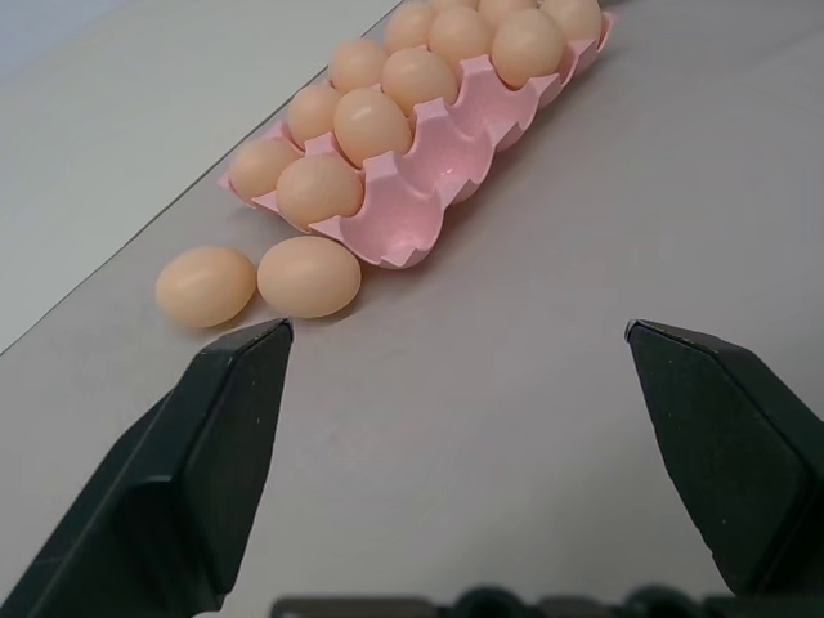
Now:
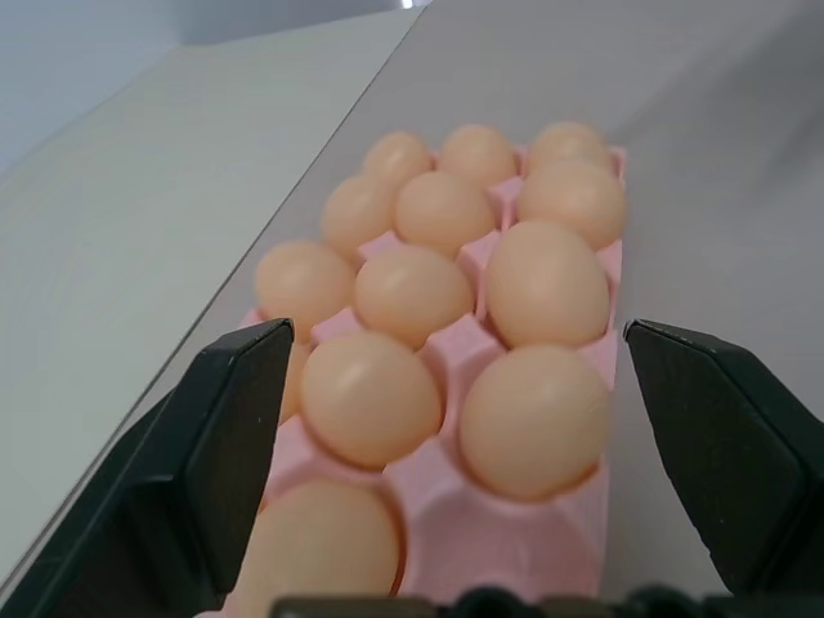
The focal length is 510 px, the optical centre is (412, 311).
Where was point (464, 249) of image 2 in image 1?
[460, 62]
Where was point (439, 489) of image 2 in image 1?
[385, 174]
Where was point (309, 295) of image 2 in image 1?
[360, 72]
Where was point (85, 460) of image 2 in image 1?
[222, 155]
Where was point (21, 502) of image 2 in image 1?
[187, 169]
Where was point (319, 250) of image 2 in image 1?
[376, 47]
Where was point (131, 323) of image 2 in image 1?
[261, 86]
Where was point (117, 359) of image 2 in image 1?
[248, 106]
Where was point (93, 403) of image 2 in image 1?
[231, 127]
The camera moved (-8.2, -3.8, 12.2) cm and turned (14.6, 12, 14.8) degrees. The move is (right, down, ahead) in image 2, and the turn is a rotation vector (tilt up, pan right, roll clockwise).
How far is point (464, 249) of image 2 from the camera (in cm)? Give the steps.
In image 1: (460, 62)
Lens distortion: small
Without the rotation = (460, 62) rotated by (-14.6, -12, -14.8) degrees = (309, 215)
Disparity in x = 309 - 464 = -155 px
Pixels from centre = 309 - 412 = -103 px
Depth = (focal length * move right - pixels from centre * move ahead) / disparity = (510 * (-8.2) - (-103) * 12.2) / (-155) = (-4182 - (-1256.6)) / (-155) = -2925.4 / (-155) = 18.9 cm
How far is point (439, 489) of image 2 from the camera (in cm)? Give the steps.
In image 1: (385, 174)
Lens distortion: small
Without the rotation = (385, 174) rotated by (-14.6, -12, -14.8) degrees = (260, 329)
Disparity in x = 260 - 439 = -179 px
Pixels from centre = 260 - 412 = -152 px
Depth = (focal length * move right - pixels from centre * move ahead) / disparity = (510 * (-8.2) - (-152) * 12.2) / (-179) = (-4182 - (-1854.4)) / (-179) = -2327.6 / (-179) = 13.0 cm
